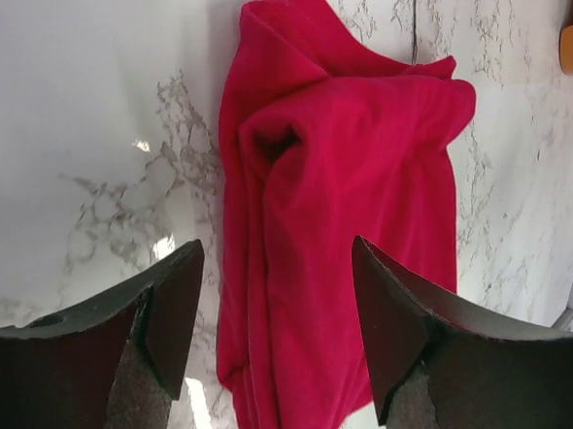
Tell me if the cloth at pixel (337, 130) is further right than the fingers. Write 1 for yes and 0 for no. 1
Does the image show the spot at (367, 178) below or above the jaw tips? Above.
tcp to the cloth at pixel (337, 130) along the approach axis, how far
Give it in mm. Around 37 mm.
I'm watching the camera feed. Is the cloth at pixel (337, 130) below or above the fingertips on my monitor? Above.
